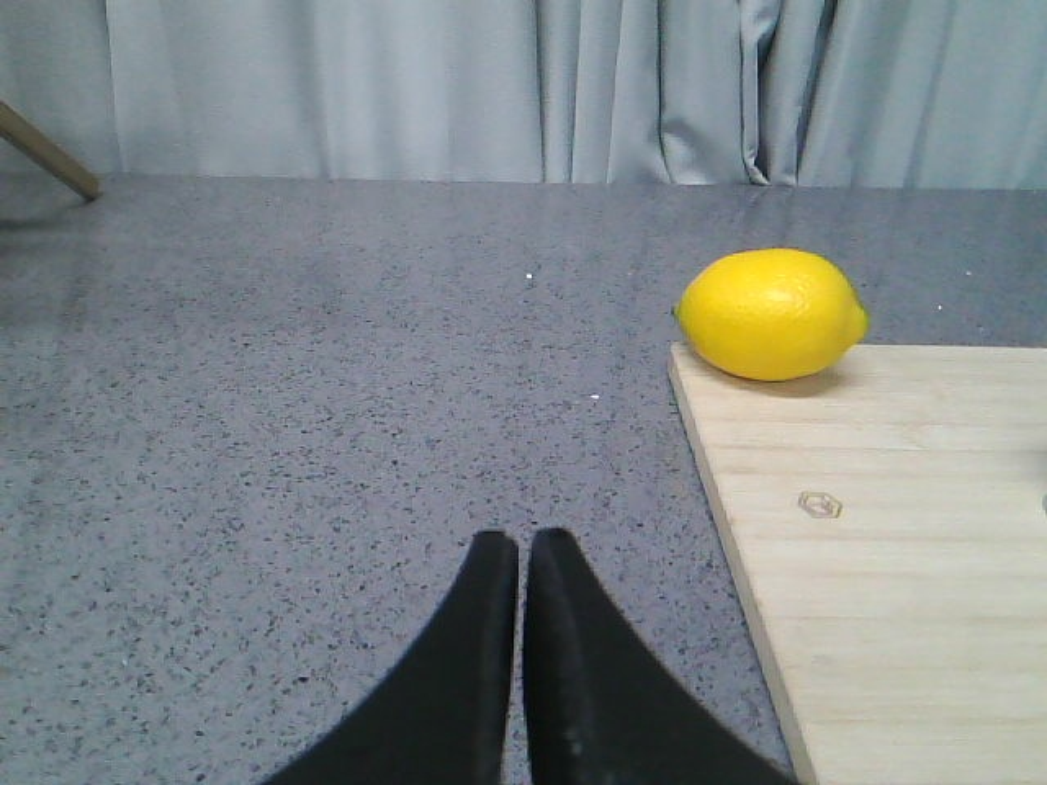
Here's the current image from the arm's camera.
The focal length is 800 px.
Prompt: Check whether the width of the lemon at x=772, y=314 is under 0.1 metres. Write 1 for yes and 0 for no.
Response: 1

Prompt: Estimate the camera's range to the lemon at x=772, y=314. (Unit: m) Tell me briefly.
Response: Looks like 0.381 metres.

